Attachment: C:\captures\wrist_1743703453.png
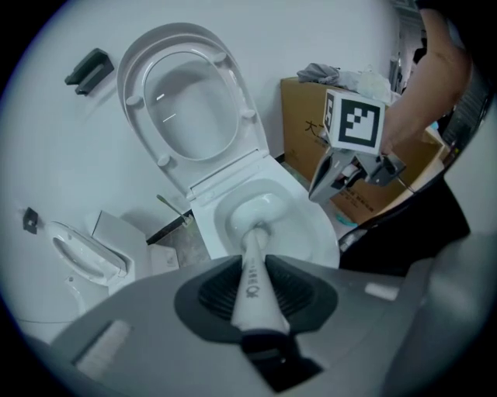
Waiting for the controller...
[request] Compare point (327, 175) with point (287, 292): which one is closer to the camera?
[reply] point (287, 292)
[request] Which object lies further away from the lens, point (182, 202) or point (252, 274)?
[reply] point (182, 202)
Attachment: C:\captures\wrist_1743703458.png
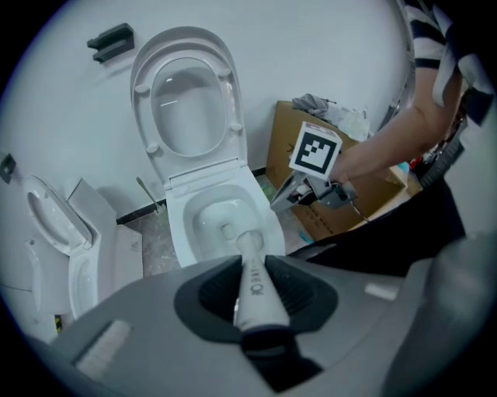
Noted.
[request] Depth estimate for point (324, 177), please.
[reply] about 0.159 m
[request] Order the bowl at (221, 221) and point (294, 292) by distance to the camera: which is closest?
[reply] point (294, 292)
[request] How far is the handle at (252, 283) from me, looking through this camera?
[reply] about 0.080 m
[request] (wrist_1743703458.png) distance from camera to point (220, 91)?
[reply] about 0.319 m
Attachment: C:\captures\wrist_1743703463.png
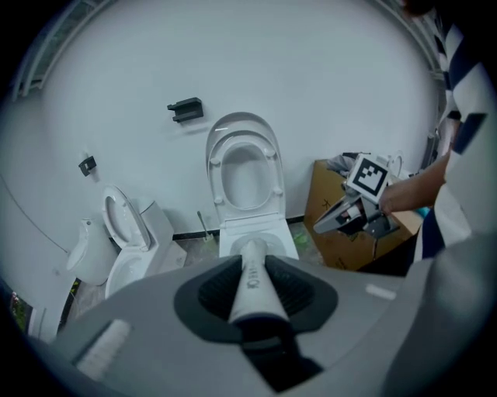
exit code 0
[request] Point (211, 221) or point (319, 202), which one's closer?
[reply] point (319, 202)
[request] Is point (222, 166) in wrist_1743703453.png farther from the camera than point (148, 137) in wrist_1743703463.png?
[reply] no
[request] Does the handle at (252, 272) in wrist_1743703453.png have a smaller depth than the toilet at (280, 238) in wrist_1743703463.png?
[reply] yes
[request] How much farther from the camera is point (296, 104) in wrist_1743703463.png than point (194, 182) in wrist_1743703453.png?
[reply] 0.182 m
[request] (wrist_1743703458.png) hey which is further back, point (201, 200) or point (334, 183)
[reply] point (201, 200)
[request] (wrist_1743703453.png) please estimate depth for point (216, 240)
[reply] about 0.330 m
